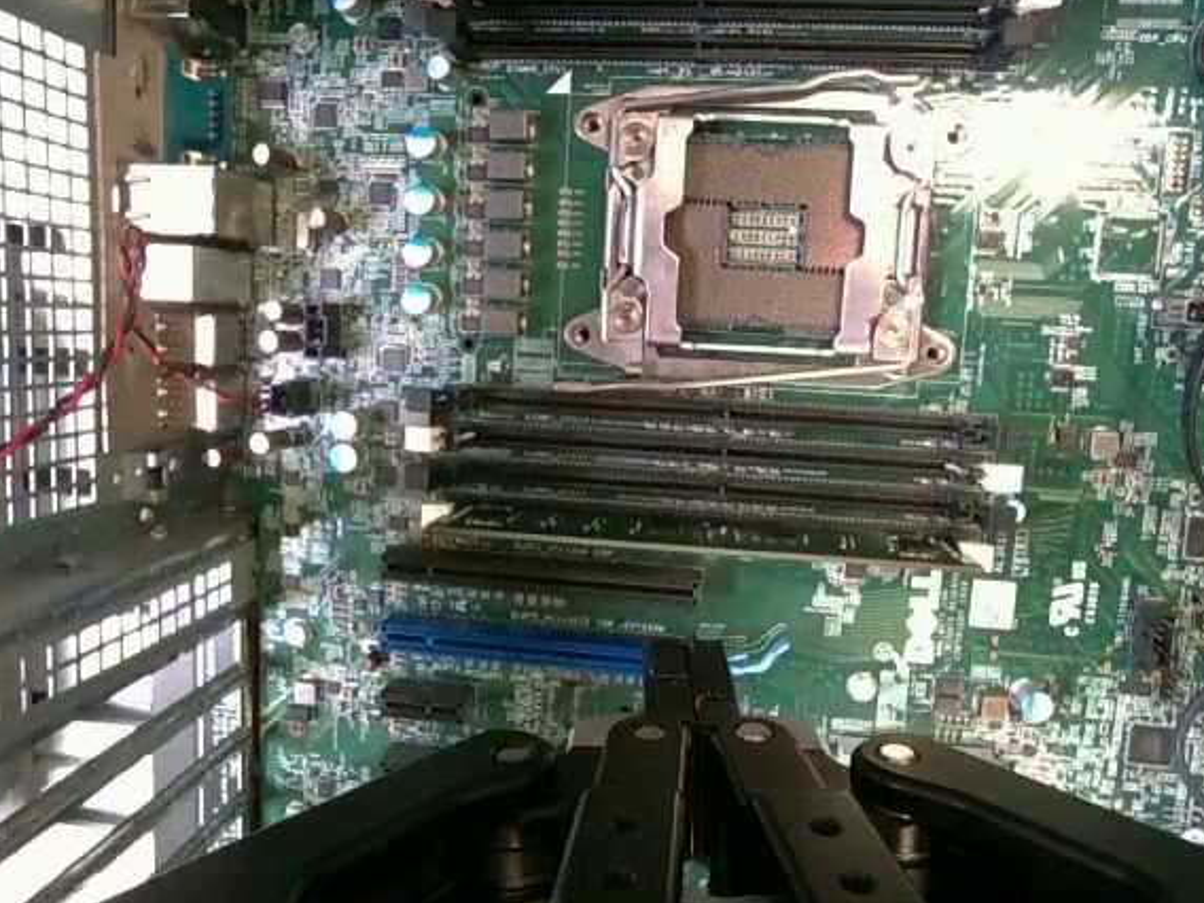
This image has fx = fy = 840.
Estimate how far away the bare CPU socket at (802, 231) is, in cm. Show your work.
Physical span ≈ 8.2 cm
Endpoints: (607, 231), (929, 231)
Span in pixels = 929 - 607 = 322 px
Distance = focal length × physical span / span in pixels = 840 × 8.2 / 322 = 21.4 cm
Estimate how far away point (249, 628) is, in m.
0.247
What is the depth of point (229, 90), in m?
0.231
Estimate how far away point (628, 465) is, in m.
0.229
